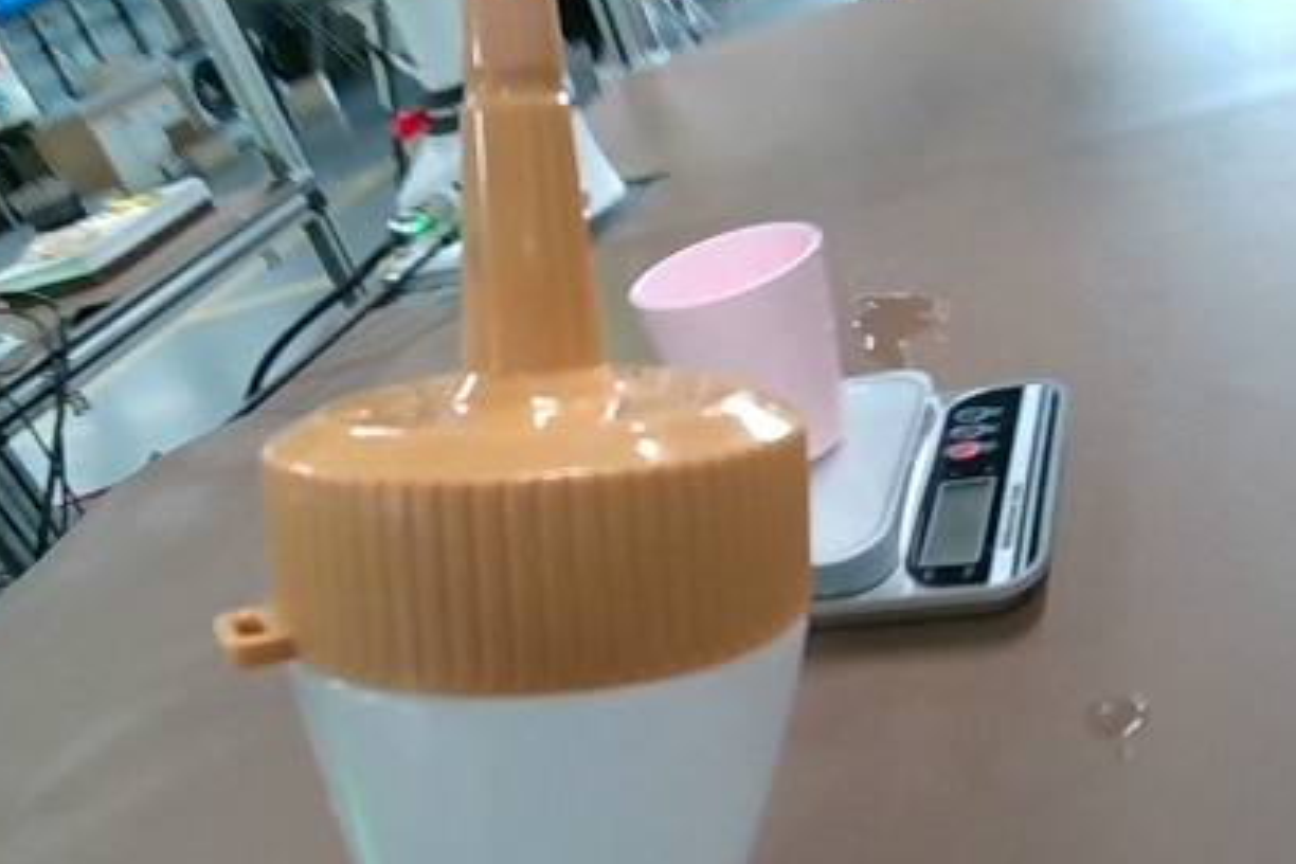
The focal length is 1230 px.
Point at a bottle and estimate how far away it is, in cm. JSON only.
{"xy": [538, 557], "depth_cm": 9.5}
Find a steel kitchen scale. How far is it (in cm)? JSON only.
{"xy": [935, 497], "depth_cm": 47.5}
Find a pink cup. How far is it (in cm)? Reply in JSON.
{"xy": [738, 303], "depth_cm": 44.5}
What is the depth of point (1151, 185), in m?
0.71
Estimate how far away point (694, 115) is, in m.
1.27
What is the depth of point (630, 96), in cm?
147.7
